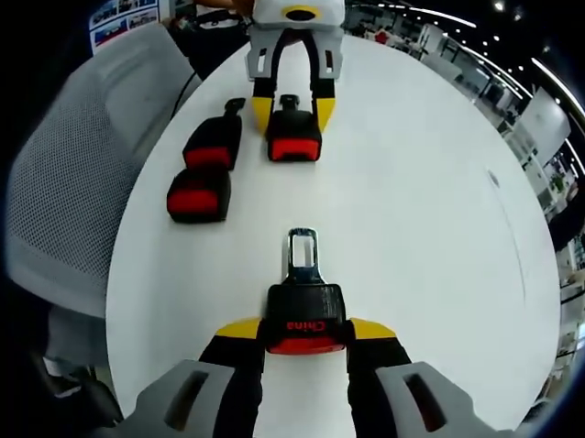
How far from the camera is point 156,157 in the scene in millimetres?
198

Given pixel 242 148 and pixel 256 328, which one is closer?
pixel 256 328

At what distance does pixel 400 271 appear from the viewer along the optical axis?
0.152 meters

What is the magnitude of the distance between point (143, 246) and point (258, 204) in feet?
0.396

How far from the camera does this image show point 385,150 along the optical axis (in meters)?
0.228

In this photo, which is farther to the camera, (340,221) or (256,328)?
(340,221)

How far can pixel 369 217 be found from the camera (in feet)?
0.578

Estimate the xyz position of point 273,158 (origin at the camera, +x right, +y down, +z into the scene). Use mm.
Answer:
(-19, -60, 189)

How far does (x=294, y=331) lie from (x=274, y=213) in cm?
10.1

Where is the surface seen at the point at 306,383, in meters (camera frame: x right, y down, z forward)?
(0.010, 0.121, 0.106)

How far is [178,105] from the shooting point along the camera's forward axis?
25.9 centimetres

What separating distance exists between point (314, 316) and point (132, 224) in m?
0.194

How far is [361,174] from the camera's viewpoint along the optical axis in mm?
201

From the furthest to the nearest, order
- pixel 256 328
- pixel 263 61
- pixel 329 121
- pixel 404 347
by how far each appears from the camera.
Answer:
pixel 329 121, pixel 263 61, pixel 404 347, pixel 256 328

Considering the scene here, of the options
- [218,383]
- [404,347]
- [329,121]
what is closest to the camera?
[218,383]

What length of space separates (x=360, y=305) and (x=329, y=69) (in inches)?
9.23

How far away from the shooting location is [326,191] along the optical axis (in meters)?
0.186

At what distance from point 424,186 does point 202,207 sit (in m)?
0.248

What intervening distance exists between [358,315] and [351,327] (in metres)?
0.052

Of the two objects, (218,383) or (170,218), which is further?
(170,218)

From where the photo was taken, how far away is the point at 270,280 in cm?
14.3

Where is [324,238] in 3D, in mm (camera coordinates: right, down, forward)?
(27, 17, 163)

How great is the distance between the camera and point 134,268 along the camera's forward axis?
134 millimetres
